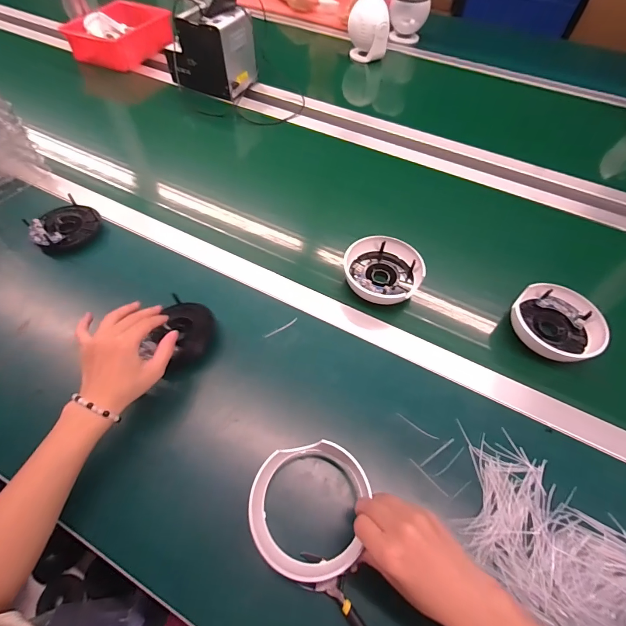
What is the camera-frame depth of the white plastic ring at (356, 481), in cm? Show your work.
Edge pixels: (316, 442), (316, 584)
True size parallel to the image plane ≈ 14.0 cm
Size in pixels = 584 − 442 = 142 px
Focal length ≈ 340 px
Depth = focal length × true size / size in pixels = 340 × 14.0 / 142 = 33.5 cm
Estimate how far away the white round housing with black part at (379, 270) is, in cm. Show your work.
Edge pixels: (343, 270), (425, 270)
True size parallel to the image plane ≈ 12.3 cm
Size in pixels = 425 − 343 = 82 px
Depth = focal length × true size / size in pixels = 340 × 12.3 / 82 = 51.0 cm
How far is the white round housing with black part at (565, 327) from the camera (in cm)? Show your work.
Edge pixels: (511, 324), (608, 324)
True size parallel to the image plane ≈ 13.4 cm
Size in pixels = 608 − 511 = 97 px
Depth = focal length × true size / size in pixels = 340 × 13.4 / 97 = 47.0 cm
